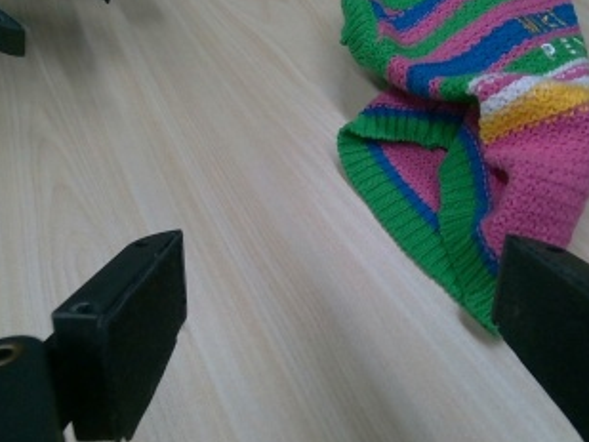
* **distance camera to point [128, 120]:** 10.2 inches
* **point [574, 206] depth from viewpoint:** 6.2 inches
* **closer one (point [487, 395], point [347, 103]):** point [487, 395]
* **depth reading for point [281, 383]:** 6.7 inches
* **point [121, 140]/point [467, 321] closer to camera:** point [467, 321]
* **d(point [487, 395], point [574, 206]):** 3.1 inches
